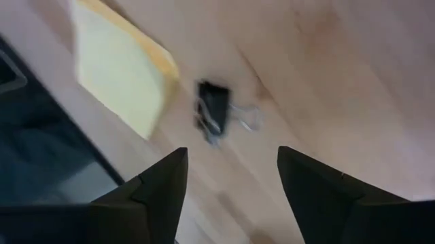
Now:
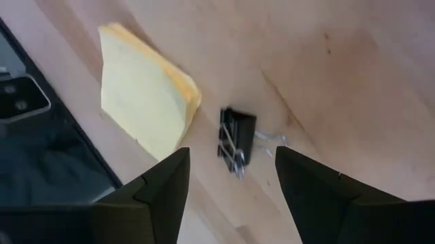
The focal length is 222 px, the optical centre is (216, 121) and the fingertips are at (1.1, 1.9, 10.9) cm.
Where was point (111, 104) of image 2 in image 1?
[89, 80]
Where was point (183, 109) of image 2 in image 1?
[160, 83]
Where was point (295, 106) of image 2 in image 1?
[266, 79]
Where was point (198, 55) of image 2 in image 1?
[174, 30]
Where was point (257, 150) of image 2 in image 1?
[232, 121]
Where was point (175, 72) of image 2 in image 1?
[151, 46]
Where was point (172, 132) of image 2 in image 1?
[150, 105]
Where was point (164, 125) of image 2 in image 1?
[142, 98]
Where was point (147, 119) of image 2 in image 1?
[126, 93]
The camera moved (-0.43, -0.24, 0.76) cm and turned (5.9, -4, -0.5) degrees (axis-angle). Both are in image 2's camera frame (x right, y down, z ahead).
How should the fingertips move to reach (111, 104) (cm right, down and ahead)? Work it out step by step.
Same point in image 1: (89, 80)
Lens distortion: small
Corrected for the turn = (89, 80) rotated by (-5.9, 4, 0.5) degrees = (111, 103)
Shift in y = 103 - 104 = -1 px, too small to triangulate
Estimated depth ~ 17.2 cm
Right of the camera = (x - centre x) * depth / focal length = (111 - 216) * 17.2 / 222 = -8.1 cm
Down from the camera = (y - centre y) * depth / focal length = (104 - 121) * 17.2 / 222 = -1.3 cm
Offset = (right, down, depth) - fingertips = (-8.1, -1.3, 17.2) - (1.1, 1.9, 10.9) = (-9.2, -3.2, 6.3) cm
Between the fingers? no
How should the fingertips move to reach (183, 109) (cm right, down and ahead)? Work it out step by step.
Same point in image 1: (160, 83)
Lens distortion: small
Corrected for the turn = (160, 83) rotated by (-5.9, 4, 0.5) degrees = (177, 106)
Shift in x = 177 - 183 = -6 px, too small to triangulate
Estimated depth ~ 13.3 cm
Right of the camera = (x - centre x) * depth / focal length = (183 - 216) * 13.3 / 222 = -2.0 cm
Down from the camera = (y - centre y) * depth / focal length = (109 - 121) * 13.3 / 222 = -0.7 cm
Offset = (right, down, depth) - fingertips = (-2.0, -0.7, 13.3) - (1.1, 1.9, 10.9) = (-3.1, -2.6, 2.4) cm
Between the fingers? no
